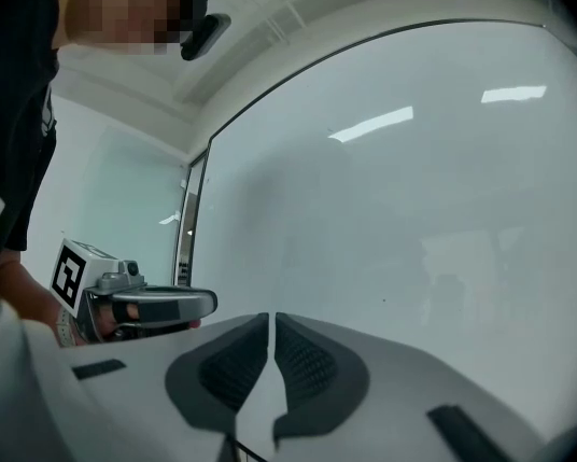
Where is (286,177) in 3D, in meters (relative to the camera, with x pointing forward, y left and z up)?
(0.276, 0.002, 0.094)

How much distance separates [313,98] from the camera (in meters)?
0.279

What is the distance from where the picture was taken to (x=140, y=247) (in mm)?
1054

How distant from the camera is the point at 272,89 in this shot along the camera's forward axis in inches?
14.51

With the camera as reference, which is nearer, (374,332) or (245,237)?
(374,332)

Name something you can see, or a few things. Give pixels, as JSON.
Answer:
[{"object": "blank whiteboard", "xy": [439, 226]}]

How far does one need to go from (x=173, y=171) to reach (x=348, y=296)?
5.981ft

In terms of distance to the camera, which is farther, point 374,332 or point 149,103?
point 149,103

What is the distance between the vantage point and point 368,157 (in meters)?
0.205

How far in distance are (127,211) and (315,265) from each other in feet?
5.302

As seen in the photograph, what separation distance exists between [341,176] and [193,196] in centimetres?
166.8

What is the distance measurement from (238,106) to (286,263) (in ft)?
5.037

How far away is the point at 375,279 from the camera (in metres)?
0.175

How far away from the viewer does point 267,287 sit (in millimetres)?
252

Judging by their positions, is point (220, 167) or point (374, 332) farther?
point (220, 167)

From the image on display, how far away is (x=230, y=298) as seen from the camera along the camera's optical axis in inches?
11.51

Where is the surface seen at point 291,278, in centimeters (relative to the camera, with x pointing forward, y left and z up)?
(23.3, -0.5, -6.9)

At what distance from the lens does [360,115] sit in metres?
0.220
